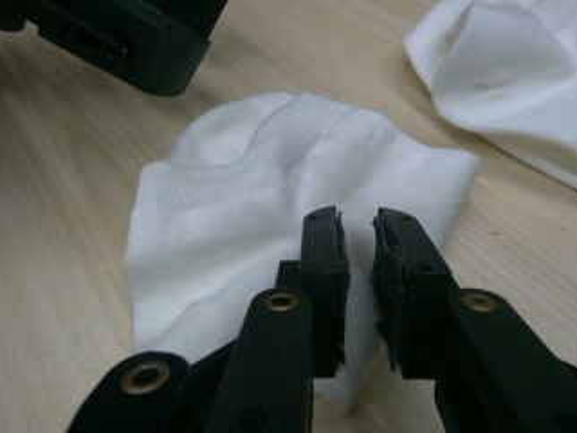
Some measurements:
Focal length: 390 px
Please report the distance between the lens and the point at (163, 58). The estimated depth of the point at (163, 58) from the camera is 11.0 cm.
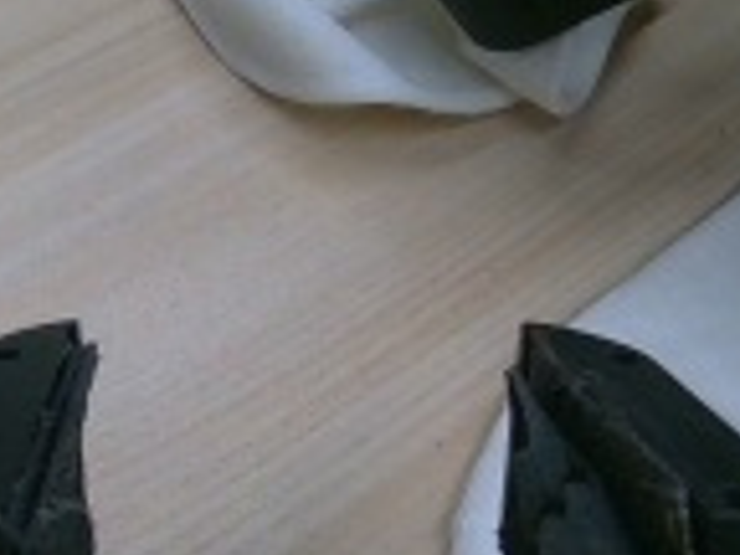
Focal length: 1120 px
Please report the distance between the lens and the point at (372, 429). The estimated depth of the point at (372, 429) from the camera is 15.9 cm.
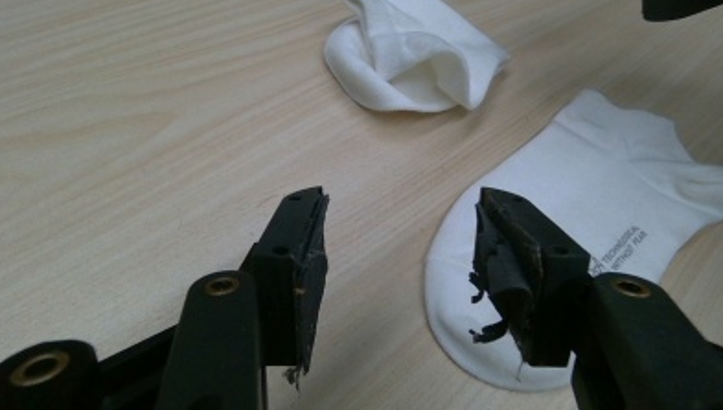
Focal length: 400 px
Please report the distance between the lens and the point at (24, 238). The estimated depth of the point at (24, 238) from the camera is 13.3 cm.
